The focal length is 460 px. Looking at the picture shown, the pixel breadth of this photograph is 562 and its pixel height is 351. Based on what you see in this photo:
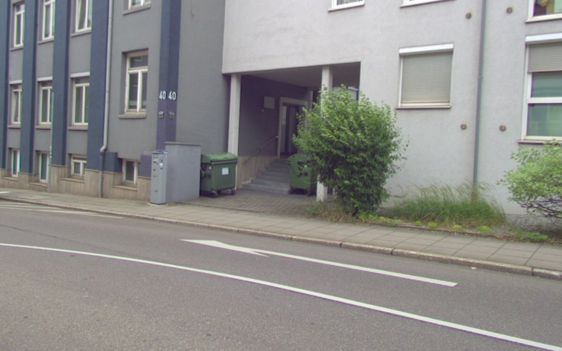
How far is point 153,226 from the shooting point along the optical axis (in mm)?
10944

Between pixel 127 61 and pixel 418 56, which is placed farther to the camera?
pixel 127 61

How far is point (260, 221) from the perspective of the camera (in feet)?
36.7

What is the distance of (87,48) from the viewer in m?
17.5

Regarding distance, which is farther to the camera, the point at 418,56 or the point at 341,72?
the point at 341,72

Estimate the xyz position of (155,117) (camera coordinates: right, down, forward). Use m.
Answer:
(-4.27, -1.92, 15.12)

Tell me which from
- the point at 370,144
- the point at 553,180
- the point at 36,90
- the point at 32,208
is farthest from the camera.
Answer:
the point at 36,90

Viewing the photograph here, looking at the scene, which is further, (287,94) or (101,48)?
(287,94)

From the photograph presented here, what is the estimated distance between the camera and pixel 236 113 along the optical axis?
54.9ft

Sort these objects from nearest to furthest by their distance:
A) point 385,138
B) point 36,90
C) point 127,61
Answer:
point 385,138 < point 127,61 < point 36,90

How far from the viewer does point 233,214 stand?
12358mm

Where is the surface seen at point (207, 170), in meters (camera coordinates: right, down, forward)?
(-2.47, -0.17, 15.19)

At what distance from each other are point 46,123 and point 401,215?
53.7 feet

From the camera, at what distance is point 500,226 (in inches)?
388

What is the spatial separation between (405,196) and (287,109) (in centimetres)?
1046

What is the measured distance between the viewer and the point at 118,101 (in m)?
16.3

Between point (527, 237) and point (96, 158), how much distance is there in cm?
1407

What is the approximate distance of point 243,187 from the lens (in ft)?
58.9

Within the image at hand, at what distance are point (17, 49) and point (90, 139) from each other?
8123 millimetres

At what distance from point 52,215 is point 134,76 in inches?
285

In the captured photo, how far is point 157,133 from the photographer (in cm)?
1483

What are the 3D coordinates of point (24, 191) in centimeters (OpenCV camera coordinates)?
(-1184, 75, 2025)

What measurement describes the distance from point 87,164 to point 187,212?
671 cm
